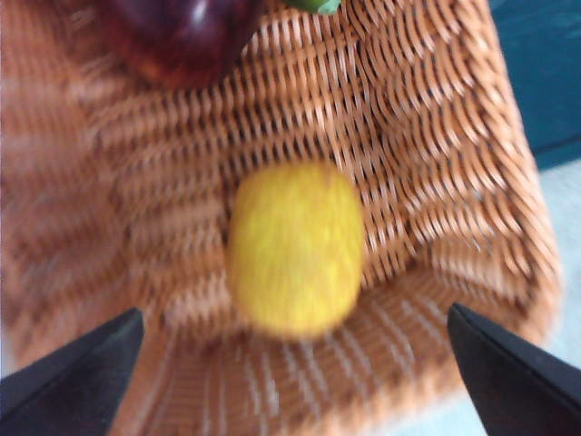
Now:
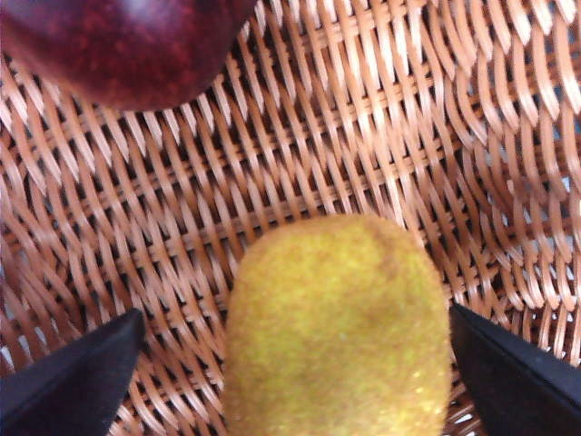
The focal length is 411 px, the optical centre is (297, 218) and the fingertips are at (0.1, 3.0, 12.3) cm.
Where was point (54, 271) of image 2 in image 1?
[109, 202]
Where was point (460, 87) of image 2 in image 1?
[378, 92]
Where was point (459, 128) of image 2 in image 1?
[379, 118]
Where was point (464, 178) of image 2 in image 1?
[384, 153]
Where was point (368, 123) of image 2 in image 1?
[321, 113]
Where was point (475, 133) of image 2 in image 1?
[389, 122]
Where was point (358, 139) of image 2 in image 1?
[315, 122]
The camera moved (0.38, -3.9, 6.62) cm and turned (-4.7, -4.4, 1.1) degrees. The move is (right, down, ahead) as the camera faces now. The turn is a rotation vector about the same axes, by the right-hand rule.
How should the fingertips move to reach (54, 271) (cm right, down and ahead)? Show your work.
Match in image 1: (109, 202)
Lens distortion: small
With the camera's turn undone = (109, 202) rotated by (4.7, 4.4, -1.1) degrees = (144, 172)
Parallax in y = 172 - 271 = -99 px
Pixels from centre = 172 - 218 = -46 px
Depth = (focal length * move down - pixels from centre * move ahead) / parallax = (411 * (-3.9) - (-46) * 6.62) / (-99) = (-1602.9 - (-304.52)) / (-99) = -1298.38 / (-99) = 13.1 cm
Right of the camera = (x - centre x) * depth / focal length = (54 - 297) * 13.1 / 411 = -7.7 cm
Down from the camera = (y - centre y) * depth / focal length = (271 - 218) * 13.1 / 411 = 1.7 cm
From the fingertips = (right, down, depth) - fingertips = (-7.7, 1.7, 13.1) - (0.1, 3.0, 12.3) = (-7.8, -1.3, 0.8) cm
Between the fingers? no
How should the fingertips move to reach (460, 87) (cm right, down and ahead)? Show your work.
Match in image 1: (378, 92)
Lens distortion: small
With the camera's turn undone = (378, 92) rotated by (4.7, 4.4, -1.1) degrees = (411, 49)
Parallax in x = 411 - 460 = -49 px
Pixels from centre = 411 - 297 = 114 px
Depth = (focal length * move right - pixels from centre * move ahead) / parallax = (411 * 0.38 - 114 * 6.62) / (-49) = (156.18 - 754.68) / (-49) = -598.5 / (-49) = 12.2 cm
Right of the camera = (x - centre x) * depth / focal length = (460 - 297) * 12.2 / 411 = 4.8 cm
Down from the camera = (y - centre y) * depth / focal length = (87 - 218) * 12.2 / 411 = -3.9 cm
From the fingertips = (right, down, depth) - fingertips = (4.8, -3.9, 12.2) - (0.1, 3.0, 12.3) = (4.7, -6.9, -0.1) cm
Between the fingers? no
